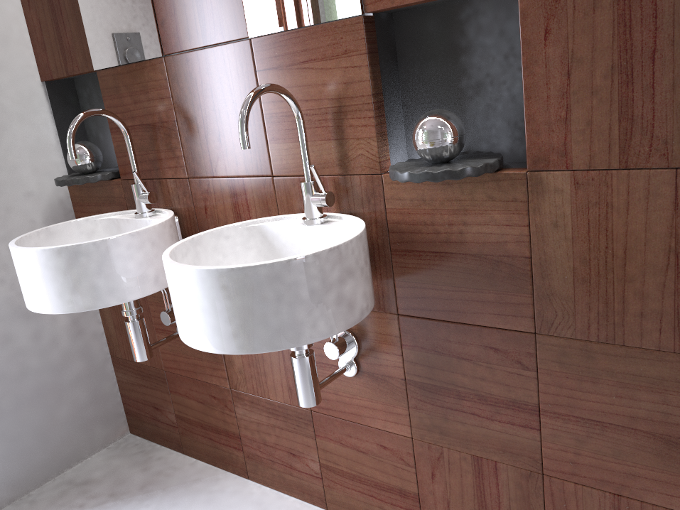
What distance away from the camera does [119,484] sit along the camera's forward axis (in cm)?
204

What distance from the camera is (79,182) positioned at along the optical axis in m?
1.89

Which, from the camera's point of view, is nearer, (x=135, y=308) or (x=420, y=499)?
(x=420, y=499)

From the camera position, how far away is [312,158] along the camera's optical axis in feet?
4.68

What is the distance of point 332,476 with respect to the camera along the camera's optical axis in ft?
5.62

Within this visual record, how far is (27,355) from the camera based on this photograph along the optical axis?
2.03 meters

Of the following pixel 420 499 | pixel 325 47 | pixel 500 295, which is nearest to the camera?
pixel 500 295

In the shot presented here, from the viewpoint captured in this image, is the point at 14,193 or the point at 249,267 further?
the point at 14,193

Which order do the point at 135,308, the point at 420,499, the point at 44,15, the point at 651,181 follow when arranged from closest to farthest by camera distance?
the point at 651,181, the point at 420,499, the point at 135,308, the point at 44,15

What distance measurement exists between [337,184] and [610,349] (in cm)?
65

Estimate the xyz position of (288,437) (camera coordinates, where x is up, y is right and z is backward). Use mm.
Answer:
(-515, -146, -1781)

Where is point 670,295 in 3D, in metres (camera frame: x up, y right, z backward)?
(-0.07, 0.55, -1.04)

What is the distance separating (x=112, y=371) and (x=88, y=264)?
903 mm

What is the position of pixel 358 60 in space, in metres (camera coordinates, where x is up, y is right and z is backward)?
(0.40, 0.04, -1.28)

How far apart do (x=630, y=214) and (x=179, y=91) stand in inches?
44.5

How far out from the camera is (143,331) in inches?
70.4

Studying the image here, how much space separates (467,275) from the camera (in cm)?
127

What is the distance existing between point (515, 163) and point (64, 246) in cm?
103

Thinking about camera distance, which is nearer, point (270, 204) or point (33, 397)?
point (270, 204)

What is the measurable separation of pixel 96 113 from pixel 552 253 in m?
1.20

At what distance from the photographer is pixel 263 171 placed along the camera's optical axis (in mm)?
1534

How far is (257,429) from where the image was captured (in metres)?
1.86

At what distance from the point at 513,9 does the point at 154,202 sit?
1070mm
